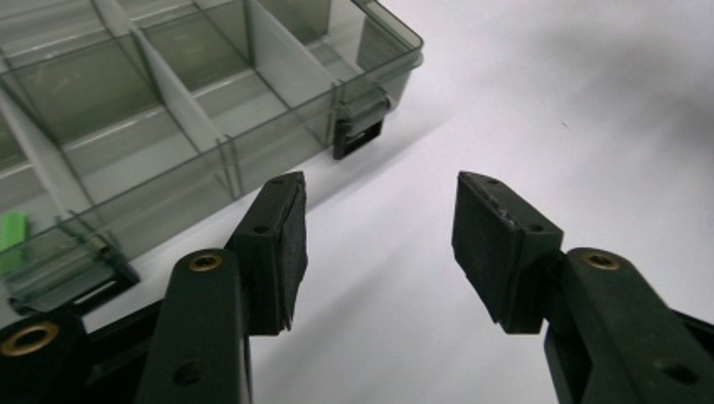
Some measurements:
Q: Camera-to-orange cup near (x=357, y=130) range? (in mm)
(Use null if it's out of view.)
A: null
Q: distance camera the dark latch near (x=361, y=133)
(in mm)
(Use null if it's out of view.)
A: 168 mm
